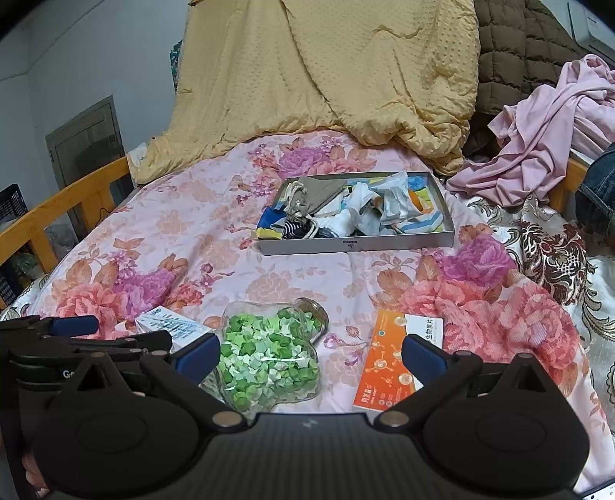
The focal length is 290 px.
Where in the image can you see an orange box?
(396, 361)

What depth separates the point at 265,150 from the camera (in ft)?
2.495

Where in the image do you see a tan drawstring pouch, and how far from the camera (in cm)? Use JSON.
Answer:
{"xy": [319, 195], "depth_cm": 55.9}

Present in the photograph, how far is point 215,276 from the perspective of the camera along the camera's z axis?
0.480 m

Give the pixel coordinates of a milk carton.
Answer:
[169,326]

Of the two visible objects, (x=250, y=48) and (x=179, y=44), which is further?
(x=179, y=44)

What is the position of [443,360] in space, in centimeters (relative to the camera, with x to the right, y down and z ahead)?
(4.7, 3.3, 9.0)

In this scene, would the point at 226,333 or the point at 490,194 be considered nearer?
the point at 226,333

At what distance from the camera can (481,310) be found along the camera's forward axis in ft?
1.083

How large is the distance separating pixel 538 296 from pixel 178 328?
449mm

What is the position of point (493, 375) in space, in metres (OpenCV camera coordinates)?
(0.059, 0.035, 0.074)

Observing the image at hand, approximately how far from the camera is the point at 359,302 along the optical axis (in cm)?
38.9

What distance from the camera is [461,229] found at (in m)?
0.454

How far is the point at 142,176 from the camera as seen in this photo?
2.416ft

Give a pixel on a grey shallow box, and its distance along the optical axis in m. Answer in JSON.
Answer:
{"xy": [358, 245], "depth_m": 0.490}

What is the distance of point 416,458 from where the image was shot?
4.2 cm

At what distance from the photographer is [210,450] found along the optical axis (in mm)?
44

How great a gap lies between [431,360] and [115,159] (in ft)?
6.522

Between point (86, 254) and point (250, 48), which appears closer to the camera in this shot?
point (86, 254)

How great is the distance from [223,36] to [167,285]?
112.4 cm

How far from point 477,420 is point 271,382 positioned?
246 mm
